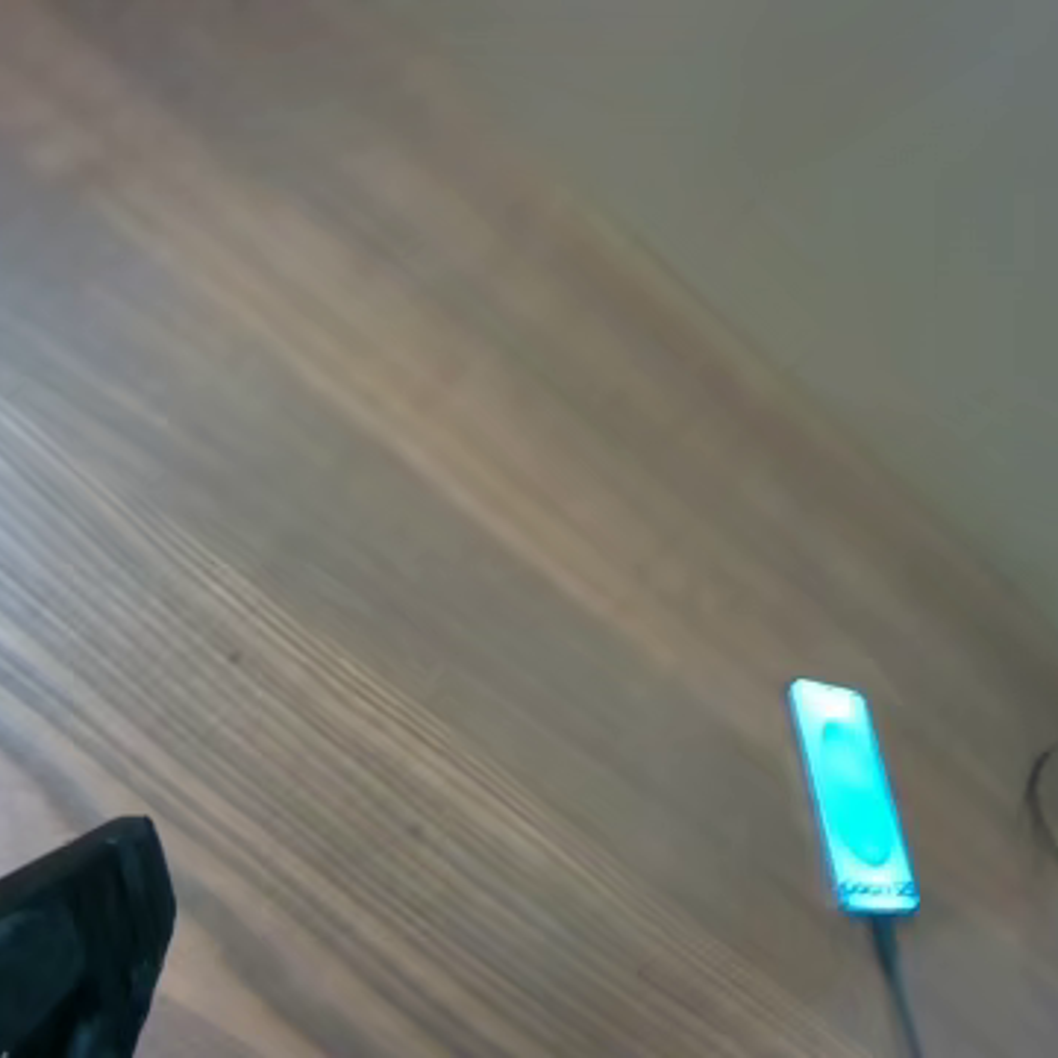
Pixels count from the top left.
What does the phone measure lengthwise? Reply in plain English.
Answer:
144 mm or so.
